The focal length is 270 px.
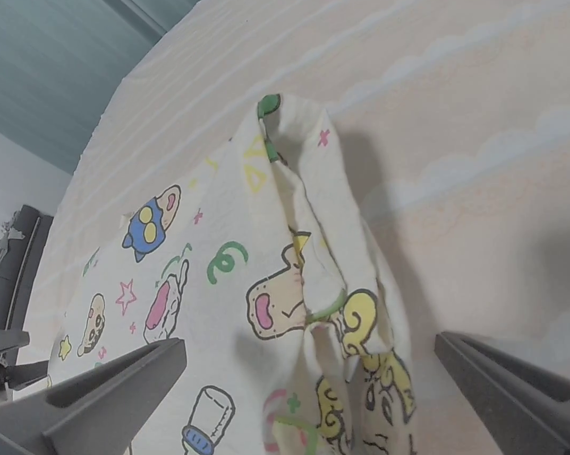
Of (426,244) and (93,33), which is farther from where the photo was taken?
(93,33)

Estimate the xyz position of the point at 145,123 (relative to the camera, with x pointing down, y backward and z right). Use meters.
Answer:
(-0.172, -0.422, -0.239)

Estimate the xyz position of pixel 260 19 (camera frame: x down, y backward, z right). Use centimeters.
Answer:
(-28.2, -31.5, -3.7)

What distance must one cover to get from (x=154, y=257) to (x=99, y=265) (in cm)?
7.2

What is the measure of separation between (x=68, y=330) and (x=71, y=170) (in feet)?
8.15

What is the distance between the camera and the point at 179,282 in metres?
0.13

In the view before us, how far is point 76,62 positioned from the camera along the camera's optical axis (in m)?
1.23

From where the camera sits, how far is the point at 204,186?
0.15m

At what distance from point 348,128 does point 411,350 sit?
11.5cm

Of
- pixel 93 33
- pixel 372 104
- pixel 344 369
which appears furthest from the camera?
pixel 93 33

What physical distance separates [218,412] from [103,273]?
146 millimetres

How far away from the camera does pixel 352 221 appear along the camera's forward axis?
0.305ft

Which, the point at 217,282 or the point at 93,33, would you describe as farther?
the point at 93,33

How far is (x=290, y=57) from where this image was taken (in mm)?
218

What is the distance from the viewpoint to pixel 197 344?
0.12 meters

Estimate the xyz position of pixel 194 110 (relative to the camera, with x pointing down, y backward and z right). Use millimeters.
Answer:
(-135, -299, -107)

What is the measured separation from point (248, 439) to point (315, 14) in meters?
0.33

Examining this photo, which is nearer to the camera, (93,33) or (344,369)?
(344,369)

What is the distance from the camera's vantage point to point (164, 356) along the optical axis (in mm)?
83

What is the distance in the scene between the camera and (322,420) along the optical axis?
0.254 ft

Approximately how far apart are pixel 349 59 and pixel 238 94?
119mm

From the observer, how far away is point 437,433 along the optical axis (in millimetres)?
72

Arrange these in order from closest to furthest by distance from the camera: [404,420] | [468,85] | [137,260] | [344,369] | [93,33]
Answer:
1. [404,420]
2. [344,369]
3. [468,85]
4. [137,260]
5. [93,33]
